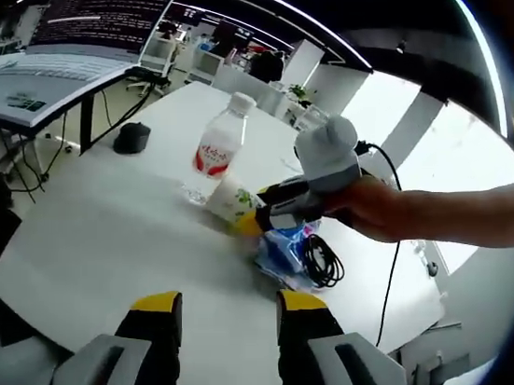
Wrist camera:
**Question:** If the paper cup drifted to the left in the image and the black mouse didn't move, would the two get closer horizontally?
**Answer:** Yes

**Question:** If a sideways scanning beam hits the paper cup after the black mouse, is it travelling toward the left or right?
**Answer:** Right

